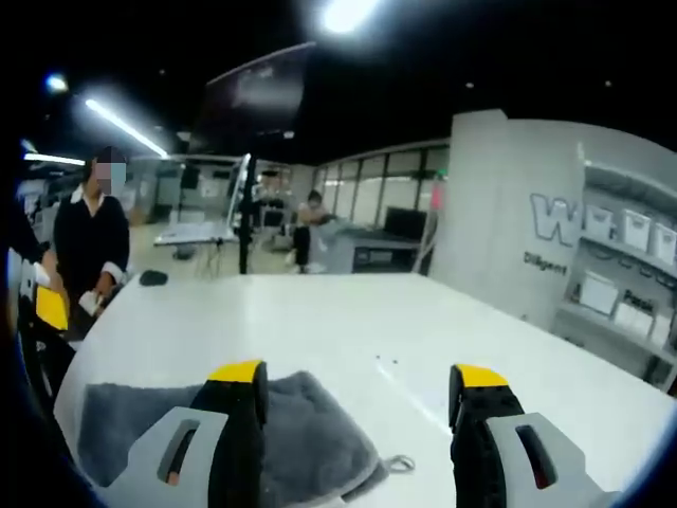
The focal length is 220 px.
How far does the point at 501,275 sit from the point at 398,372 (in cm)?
231.4

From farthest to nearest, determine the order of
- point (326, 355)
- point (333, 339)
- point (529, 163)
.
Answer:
point (529, 163), point (333, 339), point (326, 355)

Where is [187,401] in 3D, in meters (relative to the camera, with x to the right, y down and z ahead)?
(-0.197, 0.164, 0.173)

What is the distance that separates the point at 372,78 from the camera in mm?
2177

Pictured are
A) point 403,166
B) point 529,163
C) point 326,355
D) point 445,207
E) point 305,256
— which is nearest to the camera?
point 326,355

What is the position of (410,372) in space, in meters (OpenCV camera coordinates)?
(0.100, 0.188, 0.350)

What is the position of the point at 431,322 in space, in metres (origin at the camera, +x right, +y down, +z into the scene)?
(0.206, 0.154, 0.557)

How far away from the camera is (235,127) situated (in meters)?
0.554

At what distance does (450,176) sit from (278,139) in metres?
2.485

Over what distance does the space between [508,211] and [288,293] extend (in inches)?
94.65

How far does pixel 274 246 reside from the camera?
405.0 cm

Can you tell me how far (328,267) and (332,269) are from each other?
0.236ft

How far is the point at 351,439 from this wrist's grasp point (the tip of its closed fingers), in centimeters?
13.7

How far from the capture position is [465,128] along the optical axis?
2.189 meters

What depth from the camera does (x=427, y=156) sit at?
348.7 cm

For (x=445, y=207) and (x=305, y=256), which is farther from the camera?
(x=305, y=256)

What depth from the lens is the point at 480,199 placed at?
2199 mm

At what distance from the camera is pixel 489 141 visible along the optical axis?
200.3 cm

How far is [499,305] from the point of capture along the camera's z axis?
6.817 feet

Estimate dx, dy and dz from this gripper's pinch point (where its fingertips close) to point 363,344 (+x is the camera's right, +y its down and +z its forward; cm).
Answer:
(0.9, 10.2, 29.3)

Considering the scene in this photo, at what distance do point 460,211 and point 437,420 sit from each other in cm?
258.2

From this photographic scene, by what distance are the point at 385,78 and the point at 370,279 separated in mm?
2754

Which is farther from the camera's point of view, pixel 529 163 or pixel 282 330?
pixel 529 163

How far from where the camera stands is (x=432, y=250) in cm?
272.3

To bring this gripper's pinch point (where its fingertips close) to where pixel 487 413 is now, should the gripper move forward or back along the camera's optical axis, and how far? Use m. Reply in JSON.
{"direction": "back", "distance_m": 0.069}

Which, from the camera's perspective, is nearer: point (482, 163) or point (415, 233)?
point (482, 163)

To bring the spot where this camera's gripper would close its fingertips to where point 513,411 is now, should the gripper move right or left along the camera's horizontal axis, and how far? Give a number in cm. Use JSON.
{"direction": "right", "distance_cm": 4.9}
